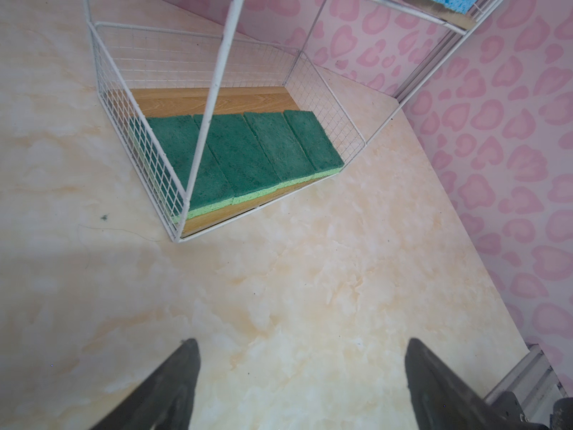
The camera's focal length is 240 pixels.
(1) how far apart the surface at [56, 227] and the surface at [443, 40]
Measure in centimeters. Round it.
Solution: 91 centimeters
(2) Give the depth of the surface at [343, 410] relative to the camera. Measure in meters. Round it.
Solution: 0.26 meters
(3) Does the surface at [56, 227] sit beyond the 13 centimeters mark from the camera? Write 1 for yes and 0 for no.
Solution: 1
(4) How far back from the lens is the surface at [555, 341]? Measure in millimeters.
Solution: 495 millimeters
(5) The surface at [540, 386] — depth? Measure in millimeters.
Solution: 446 millimeters
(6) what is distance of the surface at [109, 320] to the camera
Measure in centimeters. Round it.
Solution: 21 centimeters
